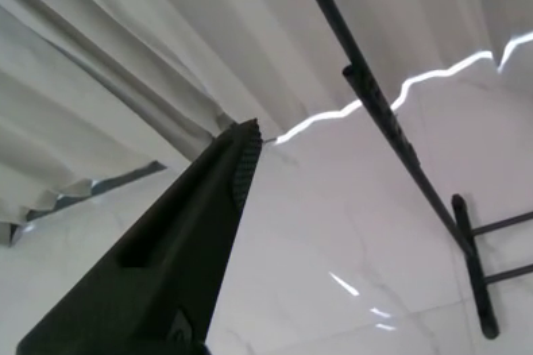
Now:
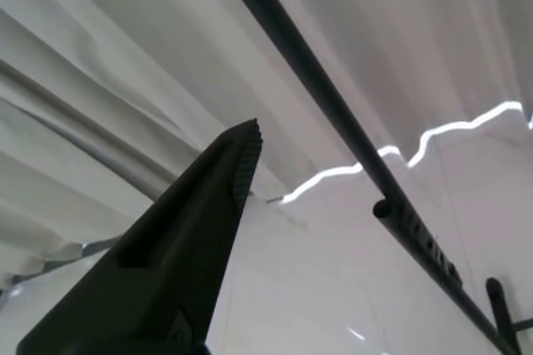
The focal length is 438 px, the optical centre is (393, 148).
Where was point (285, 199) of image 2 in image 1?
[279, 139]
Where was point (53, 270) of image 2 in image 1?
[64, 208]
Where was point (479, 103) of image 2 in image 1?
[455, 52]
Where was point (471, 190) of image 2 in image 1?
[445, 127]
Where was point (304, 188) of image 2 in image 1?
[296, 130]
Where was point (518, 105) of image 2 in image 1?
[489, 54]
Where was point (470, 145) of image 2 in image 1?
[446, 90]
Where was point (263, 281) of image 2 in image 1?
[259, 208]
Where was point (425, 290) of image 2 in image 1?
[401, 209]
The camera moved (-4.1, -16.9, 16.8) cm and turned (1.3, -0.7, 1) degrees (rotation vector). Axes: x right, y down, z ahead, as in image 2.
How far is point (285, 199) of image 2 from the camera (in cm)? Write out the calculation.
Match in image 1: (279, 139)
Lens distortion: small
Corrected for the turn = (279, 139) rotated by (-1.3, 0.7, -1) degrees = (285, 151)
Shift in y = 151 - 199 = -48 px
Pixels from centre = 151 - 148 = 3 px
Depth = (focal length * move down - pixels from centre * move ahead) / shift = (438 * (-16.9) - 3 * 16.8) / (-48) = (-7402.2 - 50.4) / (-48) = -7452.6 / (-48) = 155.3 cm
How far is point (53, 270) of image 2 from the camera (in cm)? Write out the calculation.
Match in image 1: (64, 208)
Lens distortion: too large to triangulate
Depth ≈ 182.0 cm
